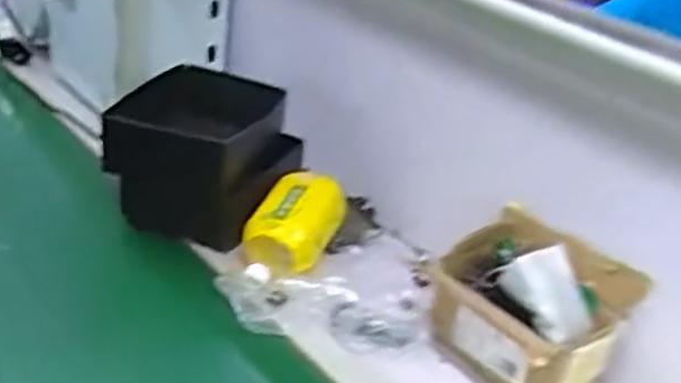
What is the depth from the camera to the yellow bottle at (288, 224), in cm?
111.7
